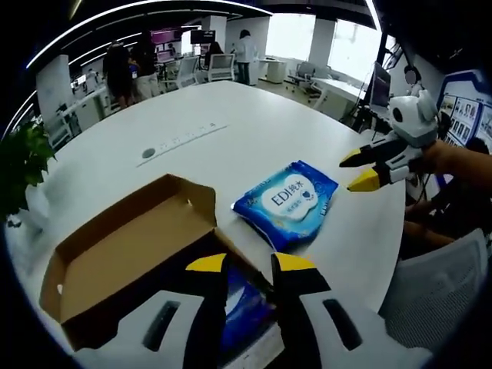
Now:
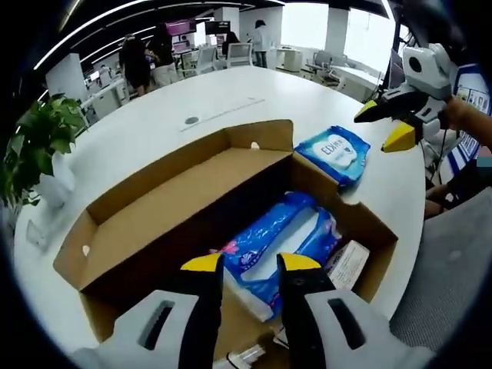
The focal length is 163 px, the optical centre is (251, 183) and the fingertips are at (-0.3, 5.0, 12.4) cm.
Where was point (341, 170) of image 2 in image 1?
[293, 224]
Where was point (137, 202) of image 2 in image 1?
[94, 248]
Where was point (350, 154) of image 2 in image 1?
[308, 201]
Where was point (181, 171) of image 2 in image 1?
[129, 220]
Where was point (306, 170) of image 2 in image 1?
[228, 250]
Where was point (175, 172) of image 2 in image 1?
[123, 221]
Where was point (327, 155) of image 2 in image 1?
[277, 207]
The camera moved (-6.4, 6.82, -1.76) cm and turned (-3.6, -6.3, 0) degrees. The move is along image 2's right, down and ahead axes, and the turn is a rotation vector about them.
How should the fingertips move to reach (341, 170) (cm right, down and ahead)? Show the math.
Match in image 1: (293, 224)
Lens distortion: too large to triangulate
Estimated depth: about 24.1 cm
Right of the camera: about 15.0 cm
Down from the camera: about -2.2 cm
From the fingertips = (right, down, depth) - fingertips = (15.0, -2.2, 24.1) - (-0.3, 5.0, 12.4) = (15.3, -7.2, 11.7) cm
Would the fingertips close on that exact spot? no
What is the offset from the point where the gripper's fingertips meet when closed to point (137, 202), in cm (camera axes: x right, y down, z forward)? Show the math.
Match in image 1: (94, 248)
Lens distortion: too large to triangulate
Estimated depth: about 20.5 cm
Right of the camera: about -17.6 cm
Down from the camera: about 2.9 cm
From the fingertips = (right, down, depth) - fingertips = (-17.6, 2.9, 20.5) - (-0.3, 5.0, 12.4) = (-17.3, -2.1, 8.1) cm
Would the fingertips close on that exact spot? no
